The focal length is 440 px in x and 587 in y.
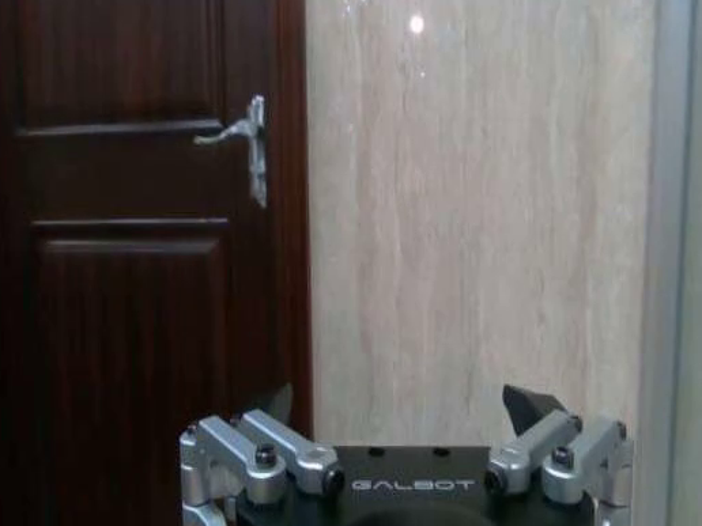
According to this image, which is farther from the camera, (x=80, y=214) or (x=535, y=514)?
(x=80, y=214)

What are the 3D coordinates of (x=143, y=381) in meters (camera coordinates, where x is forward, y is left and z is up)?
(0.901, 0.409, -0.176)

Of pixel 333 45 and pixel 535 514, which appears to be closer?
pixel 535 514

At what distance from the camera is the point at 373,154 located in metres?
0.666

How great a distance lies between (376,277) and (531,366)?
0.253 metres

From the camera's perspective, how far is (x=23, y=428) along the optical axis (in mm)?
965

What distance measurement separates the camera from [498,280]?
644mm

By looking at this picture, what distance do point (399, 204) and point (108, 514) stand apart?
0.795m

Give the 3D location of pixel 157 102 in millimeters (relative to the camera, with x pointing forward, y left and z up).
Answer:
(837, 358, 225)

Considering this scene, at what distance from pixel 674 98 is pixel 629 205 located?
0.117 meters

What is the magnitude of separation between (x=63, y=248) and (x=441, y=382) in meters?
0.764

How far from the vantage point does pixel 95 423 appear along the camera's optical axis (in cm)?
93.3

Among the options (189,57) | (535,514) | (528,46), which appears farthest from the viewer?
(189,57)

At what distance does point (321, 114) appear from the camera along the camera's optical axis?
677 mm

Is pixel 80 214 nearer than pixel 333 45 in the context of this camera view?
No

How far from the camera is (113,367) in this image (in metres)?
0.911

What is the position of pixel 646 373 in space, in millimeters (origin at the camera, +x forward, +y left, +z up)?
(583, -411, -114)

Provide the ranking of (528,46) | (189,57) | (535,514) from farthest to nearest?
(189,57) → (528,46) → (535,514)

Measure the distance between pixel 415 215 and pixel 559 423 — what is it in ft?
1.725

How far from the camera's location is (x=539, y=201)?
622mm

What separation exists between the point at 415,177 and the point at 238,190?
0.343 m

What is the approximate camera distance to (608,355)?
2.029ft

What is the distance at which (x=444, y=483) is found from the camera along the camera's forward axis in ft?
0.419
